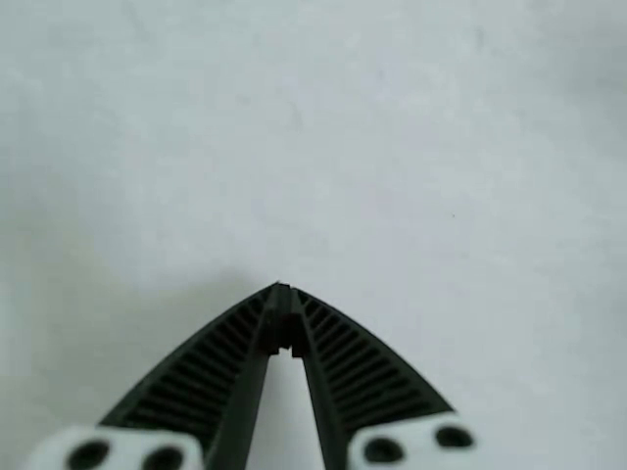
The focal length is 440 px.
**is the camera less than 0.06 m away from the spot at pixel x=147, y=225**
no

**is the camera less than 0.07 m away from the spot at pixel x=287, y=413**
no

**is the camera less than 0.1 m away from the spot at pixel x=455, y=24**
no

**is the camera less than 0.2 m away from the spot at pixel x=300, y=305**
yes

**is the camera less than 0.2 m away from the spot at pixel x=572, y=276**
yes

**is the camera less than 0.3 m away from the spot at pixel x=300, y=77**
yes

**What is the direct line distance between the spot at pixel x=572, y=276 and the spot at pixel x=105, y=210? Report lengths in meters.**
0.155

